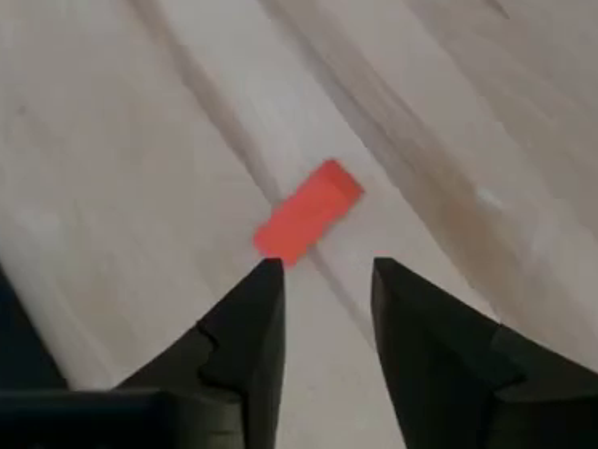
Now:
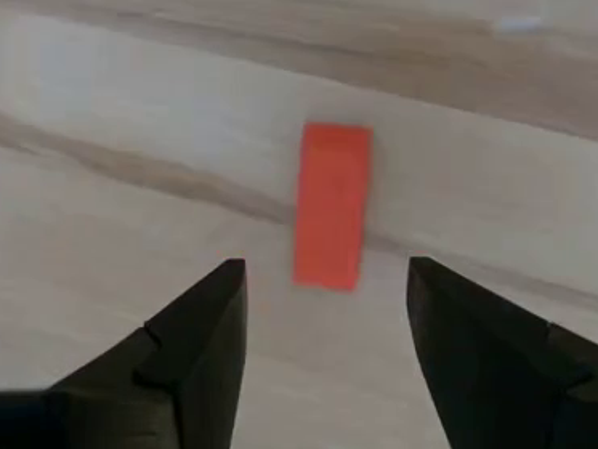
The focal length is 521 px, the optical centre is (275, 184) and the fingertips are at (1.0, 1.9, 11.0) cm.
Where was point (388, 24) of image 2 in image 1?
[422, 143]
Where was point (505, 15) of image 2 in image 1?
[487, 188]
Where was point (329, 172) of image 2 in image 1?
[322, 196]
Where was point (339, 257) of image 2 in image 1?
[290, 248]
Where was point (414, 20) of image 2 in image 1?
[438, 151]
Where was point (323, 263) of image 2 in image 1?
[275, 243]
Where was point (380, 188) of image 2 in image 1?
[340, 226]
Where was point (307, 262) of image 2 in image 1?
[267, 236]
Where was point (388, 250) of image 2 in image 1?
[316, 263]
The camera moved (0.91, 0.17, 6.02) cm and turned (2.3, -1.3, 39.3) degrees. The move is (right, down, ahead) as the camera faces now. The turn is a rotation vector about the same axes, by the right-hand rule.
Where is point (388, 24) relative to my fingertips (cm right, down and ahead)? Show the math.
In image 1: (422, 143)
Lens distortion: small
Corrected for the turn = (422, 143) rotated by (-2.3, 1.3, -39.3) degrees = (381, 75)
Shift in y = 75 − 24 = 51 px
Pixels from centre = 75 − 184 = -109 px
Depth = (focal length × move down − pixels from centre × move ahead) ÷ shift = (521 × 0.17 − (-109) × 6.02) ÷ 51 = (88.57 − (-656.18)) ÷ 51 = 744.75 ÷ 51 = 14.6 cm
Right of the camera = (x − centre x) × depth ÷ focal length = (388 − 275) × 14.6 ÷ 521 = 3.2 cm
Down from the camera = (y − centre y) × depth ÷ focal length = (24 − 184) × 14.6 ÷ 521 = -4.5 cm
From the fingertips = (right, down, depth) − fingertips = (3.2, -4.5, 14.6) − (1.0, 1.9, 11.0) = (2.2, -6.4, 3.6) cm
Between the fingers? no
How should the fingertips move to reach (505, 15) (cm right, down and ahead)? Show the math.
In image 1: (487, 188)
Lens distortion: small
Corrected for the turn = (487, 188) rotated by (-2.3, 1.3, -39.3) degrees = (460, 68)
Shift in y = 68 − 15 = 53 px
Pixels from centre = 68 − 184 = -116 px
Depth = (focal length × move down − pixels from centre × move ahead) ÷ shift = (521 × 0.17 − (-116) × 6.02) ÷ 53 = (88.57 − (-698.32)) ÷ 53 = 786.89 ÷ 53 = 14.8 cm
Right of the camera = (x − centre x) × depth ÷ focal length = (505 − 275) × 14.8 ÷ 521 = 6.5 cm
Down from the camera = (y − centre y) × depth ÷ focal length = (15 − 184) × 14.8 ÷ 521 = -4.8 cm
From the fingertips = (right, down, depth) − fingertips = (6.5, -4.8, 14.8) − (1.0, 1.9, 11.0) = (5.5, -6.7, 3.8) cm
Between the fingers? no
